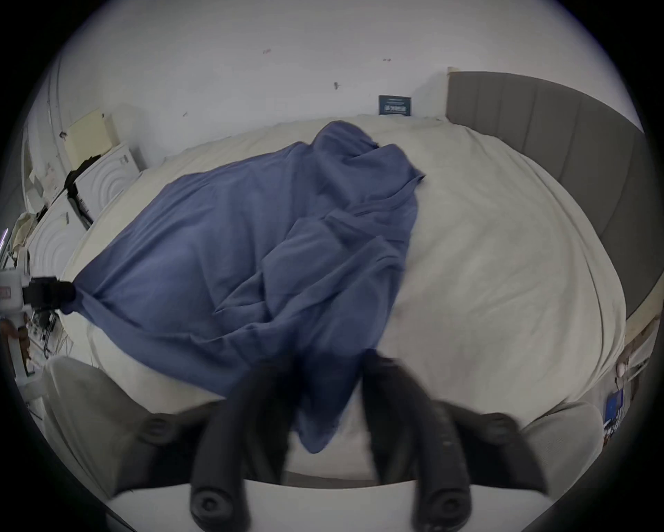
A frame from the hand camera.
[request] Check which of the surface at (203,156) and the surface at (366,155) is farther from the camera.
[reply] the surface at (203,156)
[request] Which is farther away in this picture, the surface at (454,149) or the surface at (303,175)?
[reply] the surface at (454,149)
[request] quick q: the surface at (213,280) under 78 millimetres from the cam? (yes/no)
[reply] no
[request] Please determine how far apart the surface at (474,147) and the surface at (303,175) are. Measure in mm.
[reply] 467 millimetres
[request] Checking: how far is the surface at (497,231) from my camera right now? Measure in mm.
[reply] 193 millimetres
[request] Where along the depth axis is the surface at (474,147), counting from the camera? Measure in mm.
[reply] 366 millimetres
[request] What's the spatial distance between the surface at (203,156) and the surface at (497,231)? Measure in mm.
[reply] 900 millimetres
